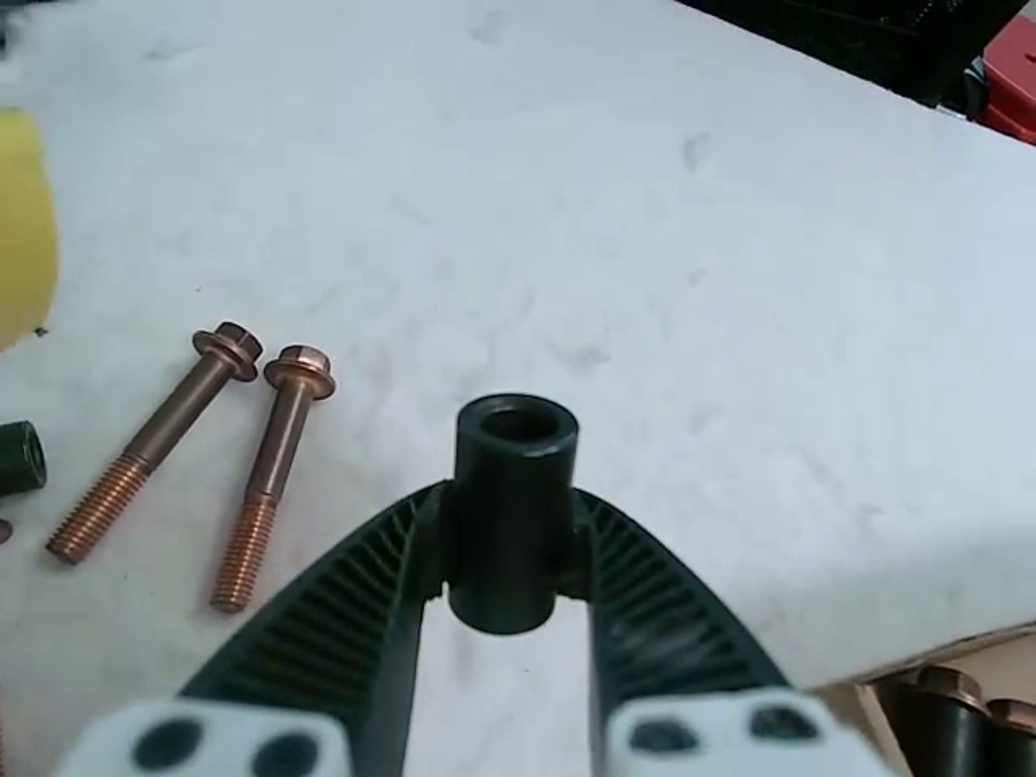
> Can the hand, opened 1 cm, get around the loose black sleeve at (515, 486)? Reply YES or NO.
NO
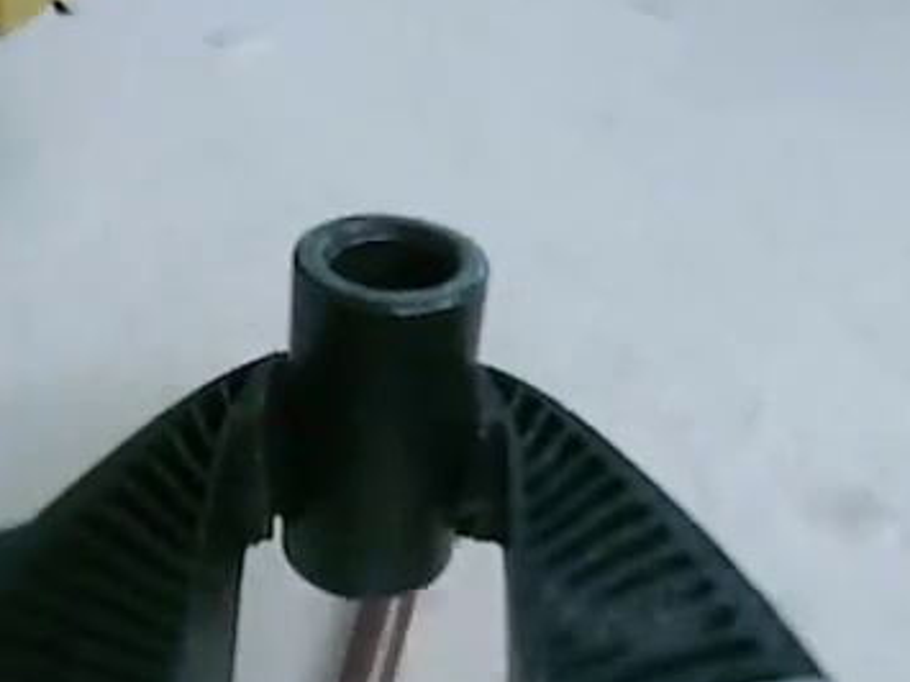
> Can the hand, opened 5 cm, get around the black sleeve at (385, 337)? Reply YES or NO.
YES
